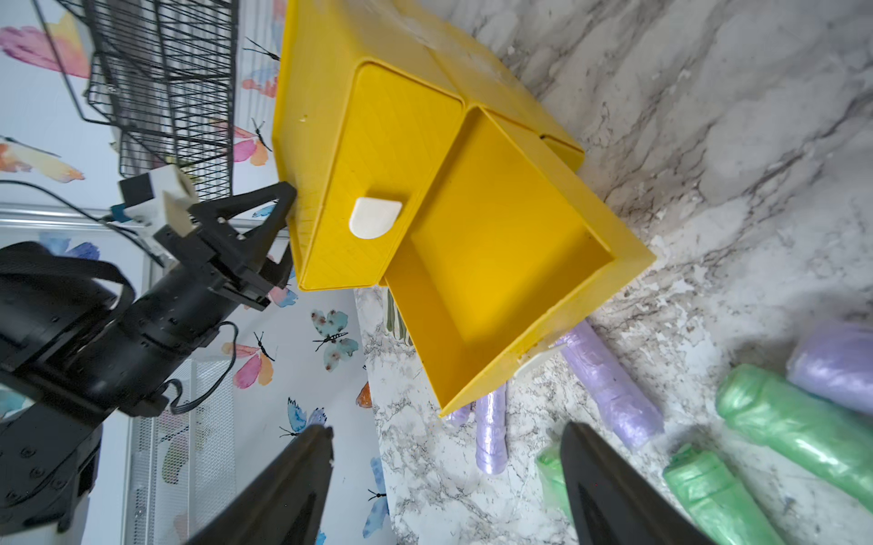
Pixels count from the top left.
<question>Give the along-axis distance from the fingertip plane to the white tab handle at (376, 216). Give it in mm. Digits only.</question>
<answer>156</answer>
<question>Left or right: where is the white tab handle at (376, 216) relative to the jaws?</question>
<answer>left</answer>
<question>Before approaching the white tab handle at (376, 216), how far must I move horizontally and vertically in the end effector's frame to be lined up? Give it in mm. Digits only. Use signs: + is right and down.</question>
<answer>[-48, -20]</answer>
